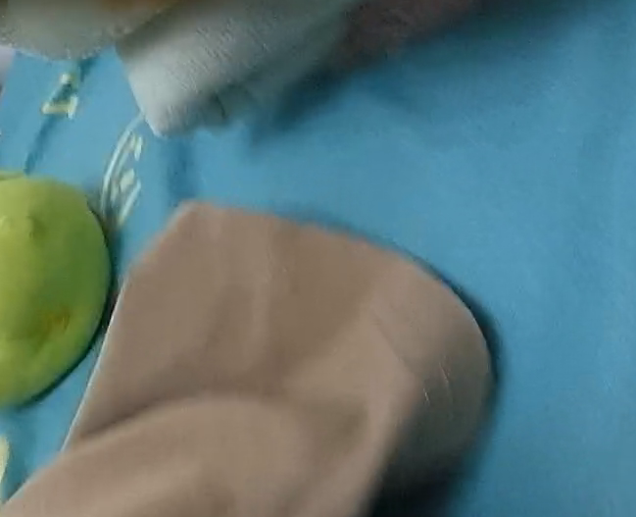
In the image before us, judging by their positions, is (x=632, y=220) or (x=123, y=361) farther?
(x=123, y=361)

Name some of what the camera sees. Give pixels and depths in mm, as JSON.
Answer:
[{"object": "sleeve", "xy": [248, 448], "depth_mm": 154}]

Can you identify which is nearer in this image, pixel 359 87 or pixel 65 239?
pixel 359 87

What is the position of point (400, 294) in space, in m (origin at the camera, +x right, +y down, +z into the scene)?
(0.019, 0.008, 0.170)

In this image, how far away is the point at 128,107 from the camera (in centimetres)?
42.6

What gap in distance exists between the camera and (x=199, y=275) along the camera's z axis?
0.212 metres

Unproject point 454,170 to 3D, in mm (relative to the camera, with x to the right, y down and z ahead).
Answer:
(36, -24, 190)

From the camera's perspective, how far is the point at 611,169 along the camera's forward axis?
149 mm

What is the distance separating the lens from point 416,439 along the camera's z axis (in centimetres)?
14.2

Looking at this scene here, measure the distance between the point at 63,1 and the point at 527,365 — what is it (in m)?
0.145

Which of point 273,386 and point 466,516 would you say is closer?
point 466,516

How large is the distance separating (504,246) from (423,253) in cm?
2.6

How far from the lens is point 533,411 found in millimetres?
141

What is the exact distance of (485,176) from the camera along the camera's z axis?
0.181 metres

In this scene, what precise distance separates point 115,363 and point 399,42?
132 mm

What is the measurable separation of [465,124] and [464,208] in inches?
1.04

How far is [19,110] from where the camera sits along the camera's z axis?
2.425ft

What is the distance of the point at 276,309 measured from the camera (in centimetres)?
18.8
